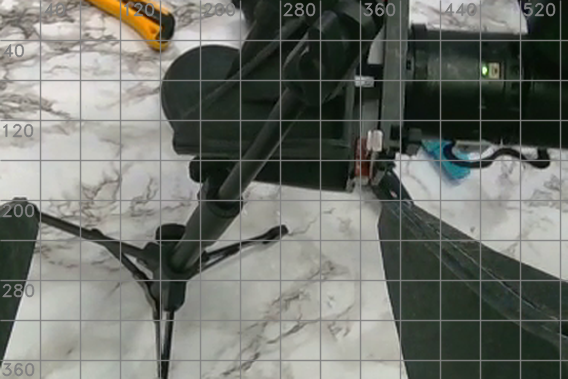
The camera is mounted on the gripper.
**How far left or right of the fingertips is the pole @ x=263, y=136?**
1.8 centimetres to the right

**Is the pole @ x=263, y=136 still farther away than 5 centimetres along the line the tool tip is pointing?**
Yes

